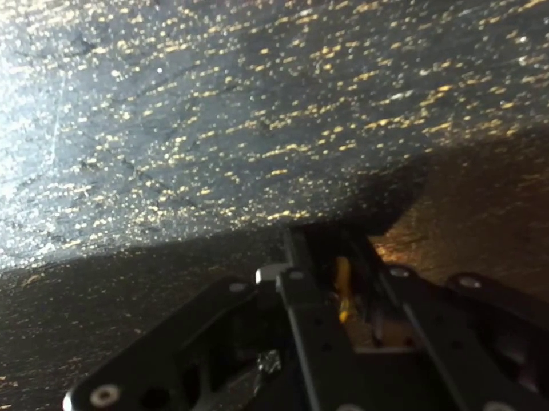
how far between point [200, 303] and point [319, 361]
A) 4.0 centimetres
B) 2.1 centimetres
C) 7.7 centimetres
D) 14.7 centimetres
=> A
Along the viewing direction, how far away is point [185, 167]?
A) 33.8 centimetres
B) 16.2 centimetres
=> B
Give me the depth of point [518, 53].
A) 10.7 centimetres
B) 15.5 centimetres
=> B
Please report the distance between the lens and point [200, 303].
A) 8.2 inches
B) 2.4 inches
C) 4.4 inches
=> C
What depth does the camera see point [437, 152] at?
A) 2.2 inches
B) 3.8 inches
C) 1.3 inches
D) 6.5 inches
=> D
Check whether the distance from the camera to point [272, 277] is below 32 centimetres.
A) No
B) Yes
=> B
